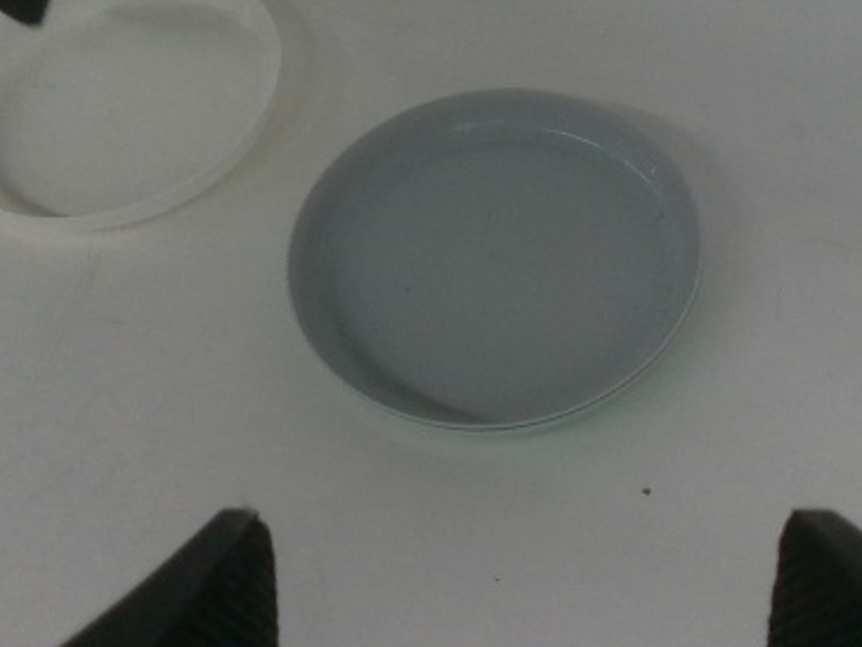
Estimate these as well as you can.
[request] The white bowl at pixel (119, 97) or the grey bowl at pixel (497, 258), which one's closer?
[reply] The grey bowl is the nearer one.
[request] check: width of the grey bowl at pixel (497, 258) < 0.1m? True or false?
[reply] False.
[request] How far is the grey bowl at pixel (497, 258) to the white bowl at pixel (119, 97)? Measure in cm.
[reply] Approximately 25.2cm.
